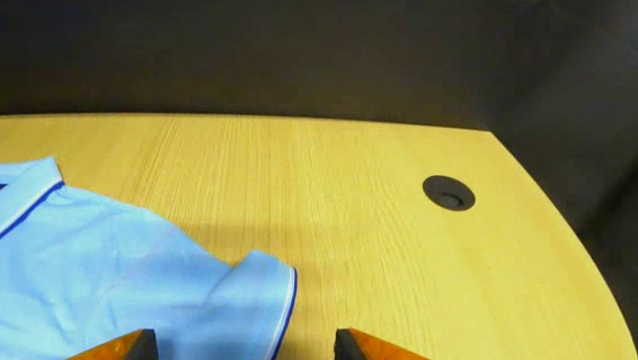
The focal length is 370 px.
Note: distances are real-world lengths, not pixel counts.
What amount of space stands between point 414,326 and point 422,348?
18 millimetres

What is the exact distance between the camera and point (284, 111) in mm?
407

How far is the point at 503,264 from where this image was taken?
0.26m

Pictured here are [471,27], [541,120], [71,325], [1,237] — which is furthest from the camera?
[541,120]

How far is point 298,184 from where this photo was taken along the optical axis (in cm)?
31.3

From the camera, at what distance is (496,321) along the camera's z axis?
21.5 cm

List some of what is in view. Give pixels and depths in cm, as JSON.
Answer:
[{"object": "pale wooden tabletop", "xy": [424, 268], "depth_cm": 25.2}]

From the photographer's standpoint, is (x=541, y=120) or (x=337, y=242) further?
(x=541, y=120)

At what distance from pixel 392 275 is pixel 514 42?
0.33 metres

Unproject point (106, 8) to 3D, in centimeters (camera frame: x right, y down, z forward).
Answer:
(-19.6, -19.2, 26.8)

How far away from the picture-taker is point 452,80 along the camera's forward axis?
389mm

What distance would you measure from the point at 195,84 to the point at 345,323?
308 mm

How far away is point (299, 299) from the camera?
21.7 cm

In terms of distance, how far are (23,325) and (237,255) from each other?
155mm

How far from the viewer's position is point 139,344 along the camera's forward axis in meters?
0.12

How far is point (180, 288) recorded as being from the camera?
205mm

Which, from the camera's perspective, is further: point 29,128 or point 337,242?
point 29,128

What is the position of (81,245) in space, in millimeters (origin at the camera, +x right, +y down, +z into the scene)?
(-166, 55, 212)
